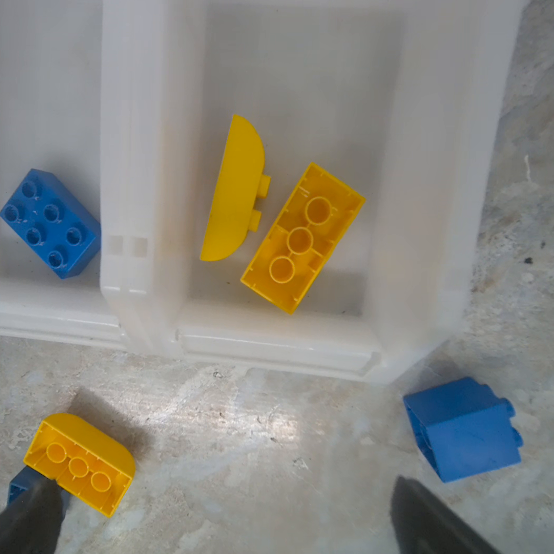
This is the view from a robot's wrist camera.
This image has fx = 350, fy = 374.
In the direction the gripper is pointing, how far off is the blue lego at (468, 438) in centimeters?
approx. 6.8 centimeters

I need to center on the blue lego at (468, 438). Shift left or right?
right

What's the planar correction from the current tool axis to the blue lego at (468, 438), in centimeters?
right 11.7 centimeters, down 5.1 centimeters

